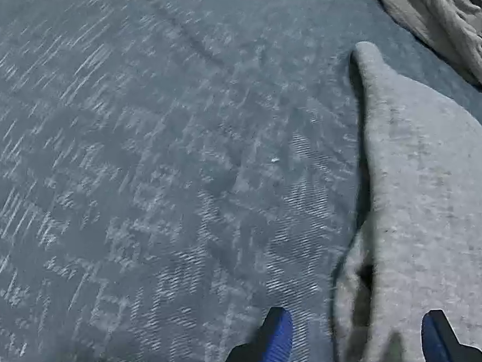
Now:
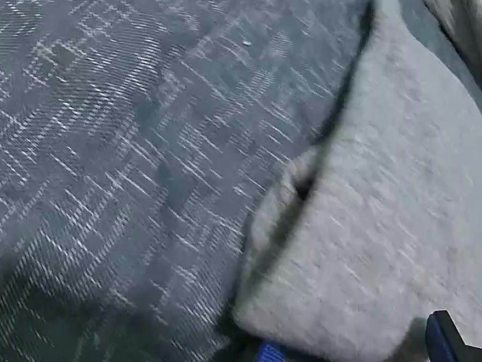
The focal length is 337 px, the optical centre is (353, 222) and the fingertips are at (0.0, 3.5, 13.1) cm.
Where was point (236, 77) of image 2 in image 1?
[279, 195]
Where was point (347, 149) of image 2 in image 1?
[388, 240]
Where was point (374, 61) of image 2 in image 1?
[380, 131]
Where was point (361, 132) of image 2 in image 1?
[394, 219]
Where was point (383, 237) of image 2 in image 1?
[433, 299]
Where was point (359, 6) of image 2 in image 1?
[344, 63]
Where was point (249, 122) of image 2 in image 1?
[303, 230]
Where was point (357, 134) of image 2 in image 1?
[392, 223]
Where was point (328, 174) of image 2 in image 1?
[382, 269]
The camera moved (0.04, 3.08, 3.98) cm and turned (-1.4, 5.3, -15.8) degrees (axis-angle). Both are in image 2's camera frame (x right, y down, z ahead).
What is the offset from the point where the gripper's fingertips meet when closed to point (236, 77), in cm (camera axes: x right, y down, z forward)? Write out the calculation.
Match in image 1: (279, 195)
Lens distortion: too large to triangulate
Depth ~ 12.5 cm
Right of the camera ~ -4.9 cm
Down from the camera ~ -6.1 cm
From the fingertips = (right, down, depth) - fingertips = (-4.9, -6.1, 12.5) - (0.0, 3.5, 13.1) = (-4.9, -9.6, -0.6) cm
Would closing now pinch that exact spot? no
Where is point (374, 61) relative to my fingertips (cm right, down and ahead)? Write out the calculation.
Match in image 1: (380, 131)
Lens distortion: too large to triangulate
Depth ~ 19.1 cm
Right of the camera ~ 1.3 cm
Down from the camera ~ -9.9 cm
From the fingertips = (right, down, depth) - fingertips = (1.3, -9.9, 19.1) - (0.0, 3.5, 13.1) = (1.3, -13.4, 6.0) cm
Would closing now pinch that exact spot? no
